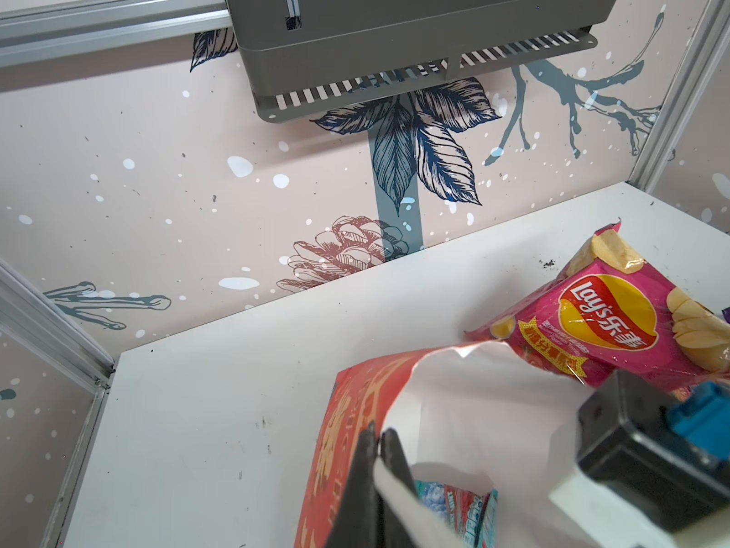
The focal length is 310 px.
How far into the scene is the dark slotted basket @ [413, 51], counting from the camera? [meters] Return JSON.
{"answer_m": 0.282}
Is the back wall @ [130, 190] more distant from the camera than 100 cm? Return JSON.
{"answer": false}
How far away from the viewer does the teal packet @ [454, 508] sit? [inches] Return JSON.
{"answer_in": 10.4}
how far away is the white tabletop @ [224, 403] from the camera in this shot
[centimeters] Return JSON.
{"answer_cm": 46.8}
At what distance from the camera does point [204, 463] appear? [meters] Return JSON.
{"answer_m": 0.413}
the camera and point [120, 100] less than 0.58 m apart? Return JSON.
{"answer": true}
